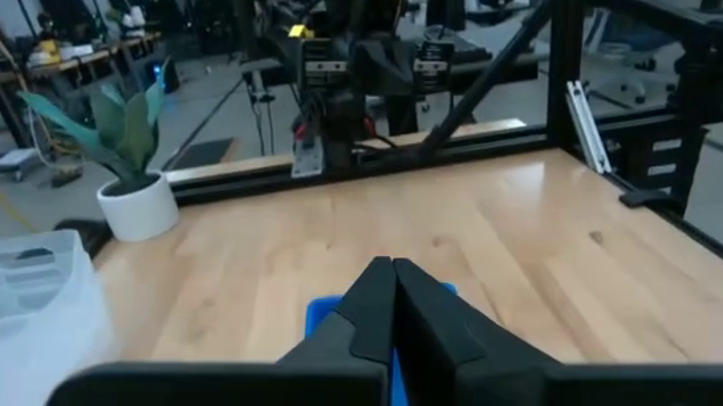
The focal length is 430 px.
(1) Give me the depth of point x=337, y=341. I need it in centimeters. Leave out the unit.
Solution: 6.5
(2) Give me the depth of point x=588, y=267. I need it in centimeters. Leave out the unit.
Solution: 43.2
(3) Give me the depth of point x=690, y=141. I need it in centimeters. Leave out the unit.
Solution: 71.9
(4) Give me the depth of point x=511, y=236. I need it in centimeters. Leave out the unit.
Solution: 49.8
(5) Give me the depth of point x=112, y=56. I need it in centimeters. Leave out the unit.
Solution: 445.0
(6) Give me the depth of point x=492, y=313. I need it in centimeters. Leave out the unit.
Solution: 39.3
